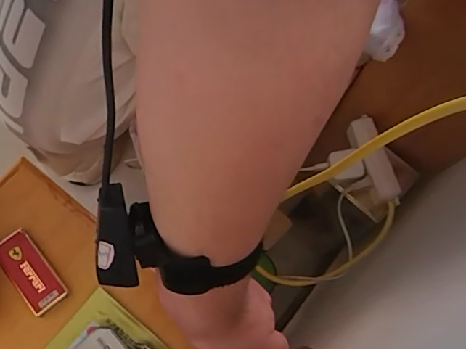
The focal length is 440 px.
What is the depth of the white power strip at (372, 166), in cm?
59.5
